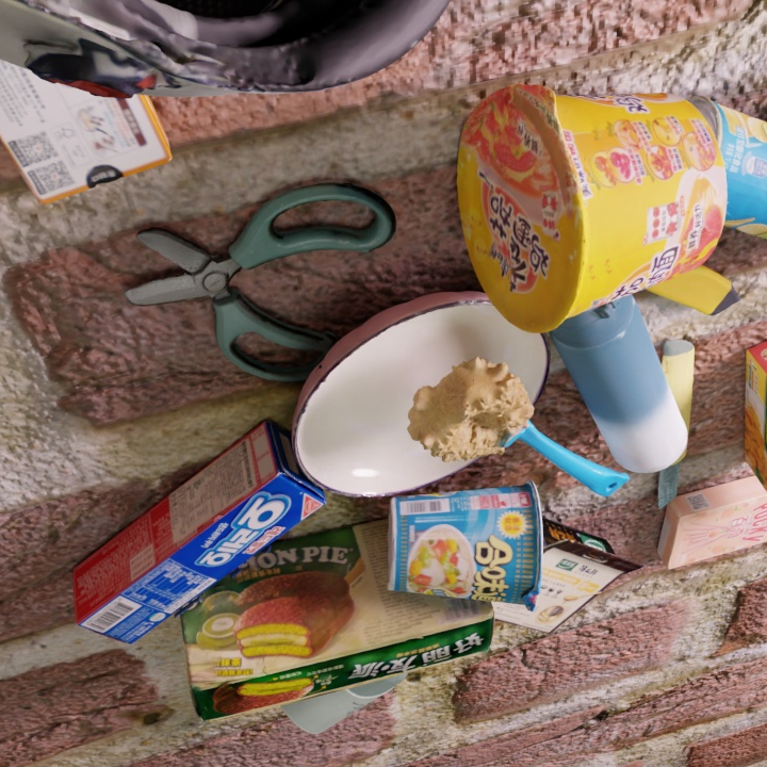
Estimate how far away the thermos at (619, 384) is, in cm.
71.1
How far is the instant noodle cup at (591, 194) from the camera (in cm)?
56.6
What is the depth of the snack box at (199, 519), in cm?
72.3
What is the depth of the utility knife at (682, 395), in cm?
83.1
